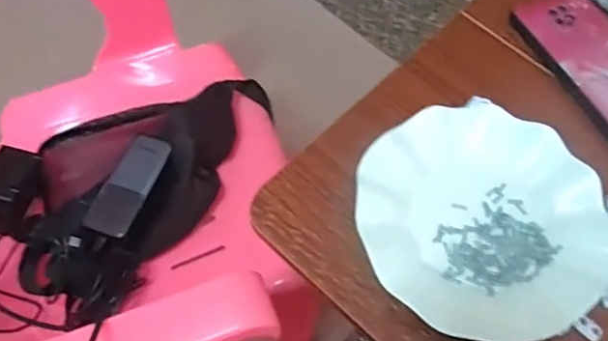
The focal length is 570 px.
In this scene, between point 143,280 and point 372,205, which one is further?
point 143,280

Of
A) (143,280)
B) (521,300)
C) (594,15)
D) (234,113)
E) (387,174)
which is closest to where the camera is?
(521,300)

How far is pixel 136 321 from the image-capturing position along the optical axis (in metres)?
0.443

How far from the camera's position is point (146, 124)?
69.6cm

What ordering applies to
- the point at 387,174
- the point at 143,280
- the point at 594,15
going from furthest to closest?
the point at 143,280 > the point at 594,15 > the point at 387,174

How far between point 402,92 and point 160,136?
31.9cm

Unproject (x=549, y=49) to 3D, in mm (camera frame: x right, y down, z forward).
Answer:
(219, -107, 509)

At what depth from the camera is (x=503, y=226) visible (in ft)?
1.433

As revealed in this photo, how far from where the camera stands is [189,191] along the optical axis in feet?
2.168

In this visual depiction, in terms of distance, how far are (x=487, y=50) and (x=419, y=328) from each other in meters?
0.274

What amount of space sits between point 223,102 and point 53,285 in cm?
28.4

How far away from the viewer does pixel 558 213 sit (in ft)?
1.434

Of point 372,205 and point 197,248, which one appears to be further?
point 197,248

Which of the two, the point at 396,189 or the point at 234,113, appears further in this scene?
the point at 234,113

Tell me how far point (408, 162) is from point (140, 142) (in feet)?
1.182

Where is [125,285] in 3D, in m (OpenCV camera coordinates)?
(-0.196, 0.127, 0.628)

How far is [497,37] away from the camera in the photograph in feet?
1.750

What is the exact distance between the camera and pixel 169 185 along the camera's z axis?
662mm

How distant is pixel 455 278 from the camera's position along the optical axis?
415mm

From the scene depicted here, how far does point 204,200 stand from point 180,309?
0.236m

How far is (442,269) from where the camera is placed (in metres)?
0.417

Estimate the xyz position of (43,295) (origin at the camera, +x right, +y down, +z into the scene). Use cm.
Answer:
(-29.0, 13.9, 63.9)

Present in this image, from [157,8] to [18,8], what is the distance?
0.234 m
